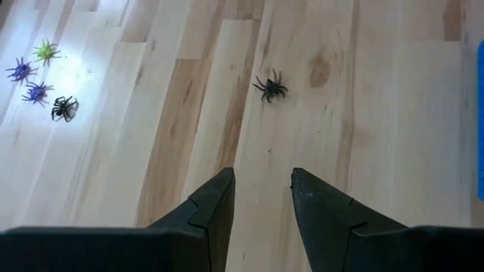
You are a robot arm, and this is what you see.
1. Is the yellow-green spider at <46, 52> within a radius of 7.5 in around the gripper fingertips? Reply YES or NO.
NO
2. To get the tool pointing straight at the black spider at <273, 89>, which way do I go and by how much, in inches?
right: 0.7 in, up: 0.8 in
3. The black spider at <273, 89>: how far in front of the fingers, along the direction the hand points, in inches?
5.4 in
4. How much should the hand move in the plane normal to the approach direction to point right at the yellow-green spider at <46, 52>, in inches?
left: 10.6 in, up: 2.1 in
